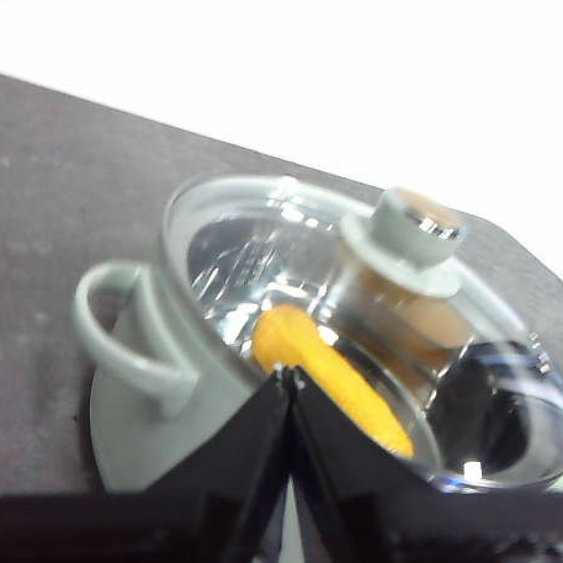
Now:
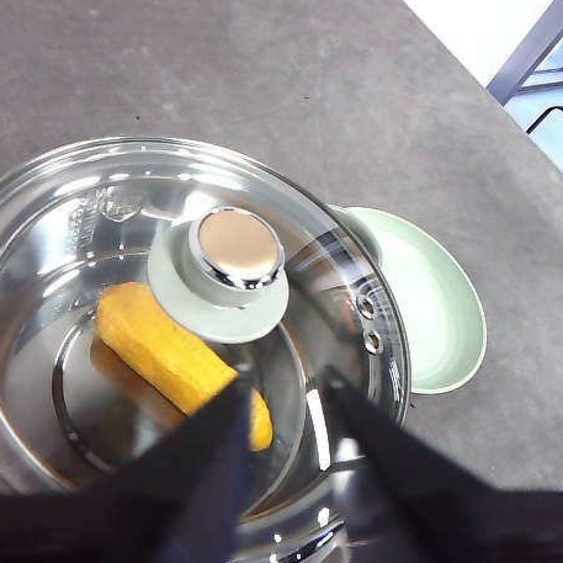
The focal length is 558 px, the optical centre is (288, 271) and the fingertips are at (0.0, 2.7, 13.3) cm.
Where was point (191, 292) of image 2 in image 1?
[381, 246]
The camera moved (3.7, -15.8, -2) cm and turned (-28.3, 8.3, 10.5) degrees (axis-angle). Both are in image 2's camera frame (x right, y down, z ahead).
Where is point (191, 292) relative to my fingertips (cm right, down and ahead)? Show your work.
Match in image 1: (381, 246)
Lens distortion: small
Without the rotation = (381, 246) rotated by (28.3, -8.3, -10.5) degrees = (271, -71)
Shift in y = -71 - 292 = -363 px
Pixels from centre = -71 - 271 = -342 px
Depth = (focal length * move down - pixels from centre * move ahead) / shift = (558 * (-15.8) - (-342) * (-2)) / (-363) = (-8816.4 - 684) / (-363) = -9500.4 / (-363) = 26.2 cm
Right of the camera = (x - centre x) * depth / focal length = (191 - 288) * 26.2 / 558 = -4.6 cm
Down from the camera = (y - centre y) * depth / focal length = (292 - 271) * 26.2 / 558 = 1.0 cm
Offset = (right, down, depth) - fingertips = (-4.6, 1.0, 26.2) - (0.0, 2.7, 13.3) = (-4.6, -1.7, 12.9) cm
Between the fingers? no
